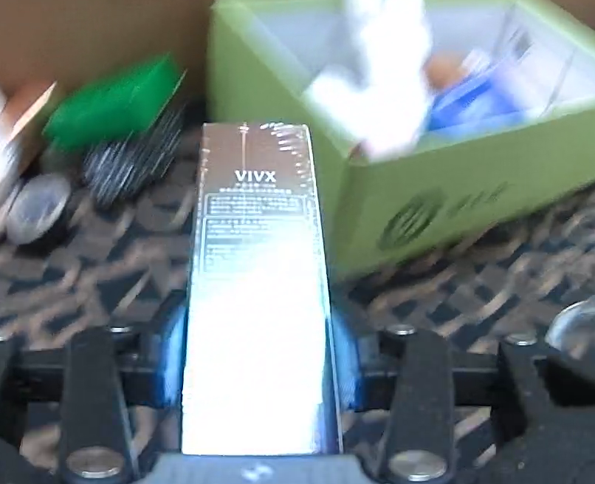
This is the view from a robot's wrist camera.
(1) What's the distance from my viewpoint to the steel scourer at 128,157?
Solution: 291 mm
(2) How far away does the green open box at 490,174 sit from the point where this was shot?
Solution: 284 mm
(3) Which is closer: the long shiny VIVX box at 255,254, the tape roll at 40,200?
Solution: The long shiny VIVX box
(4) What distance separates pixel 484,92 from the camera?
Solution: 301 mm
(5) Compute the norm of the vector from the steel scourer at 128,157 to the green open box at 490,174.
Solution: 199 mm
